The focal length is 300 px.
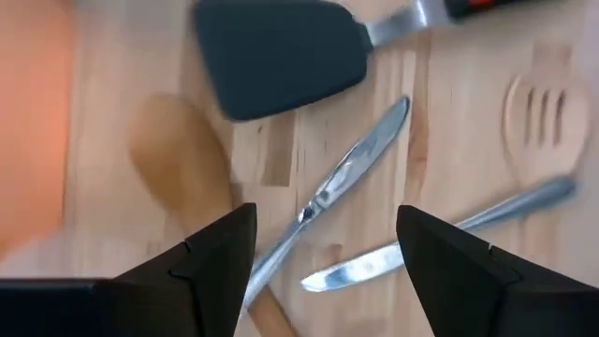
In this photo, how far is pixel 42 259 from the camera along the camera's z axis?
0.230 metres

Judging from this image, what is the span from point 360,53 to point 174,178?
0.176m

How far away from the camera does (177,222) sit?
237 millimetres

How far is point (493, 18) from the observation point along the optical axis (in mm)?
256

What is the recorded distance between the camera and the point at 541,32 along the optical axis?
0.851ft

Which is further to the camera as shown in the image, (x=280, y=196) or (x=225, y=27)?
(x=280, y=196)

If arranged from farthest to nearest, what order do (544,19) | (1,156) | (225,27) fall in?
(544,19)
(1,156)
(225,27)

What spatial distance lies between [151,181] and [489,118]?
0.925ft

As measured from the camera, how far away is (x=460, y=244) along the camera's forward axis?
7.4 cm

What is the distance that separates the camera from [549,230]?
0.260 m

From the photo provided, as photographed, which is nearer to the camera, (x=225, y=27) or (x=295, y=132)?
(x=225, y=27)

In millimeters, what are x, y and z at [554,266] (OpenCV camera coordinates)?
(219, 82, 260)

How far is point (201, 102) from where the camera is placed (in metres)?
0.239

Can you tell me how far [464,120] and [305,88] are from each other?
0.462 feet

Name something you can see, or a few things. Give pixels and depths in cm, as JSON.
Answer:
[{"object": "knives", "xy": [348, 173], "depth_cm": 24.6}, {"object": "wooden spoon", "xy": [179, 159], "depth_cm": 23.5}]

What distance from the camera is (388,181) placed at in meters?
0.250

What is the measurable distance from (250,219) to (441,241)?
0.055 m

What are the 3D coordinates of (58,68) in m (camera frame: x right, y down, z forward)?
(-0.187, -0.079, 0.231)
